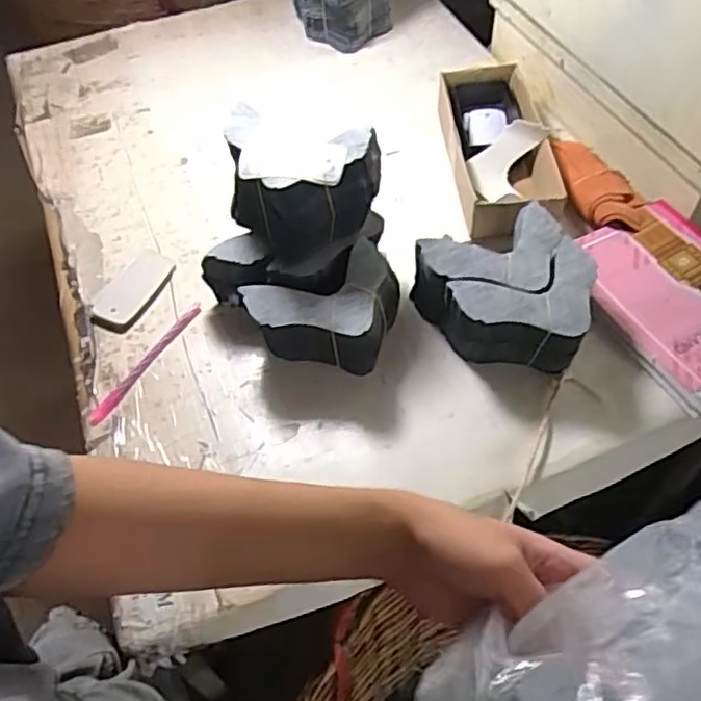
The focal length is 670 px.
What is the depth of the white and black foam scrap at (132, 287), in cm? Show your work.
Endpoints: (162, 255), (100, 326)
True span ≈ 11.5 cm
Span in pixels = sqrt((162 - 100)^2 + (326 - 255)^2) = 94 px
Depth = focal length * true span / span in pixels = 670 * 11.5 / 94 = 82.0 cm
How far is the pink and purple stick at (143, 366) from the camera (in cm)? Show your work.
Endpoints: (200, 307), (89, 425)
True span ≈ 18.3 cm
Span in pixels = sqrt((200 - 89)^2 + (425 - 307)^2) = 162 px
Depth = focal length * true span / span in pixels = 670 * 18.3 / 162 = 75.7 cm
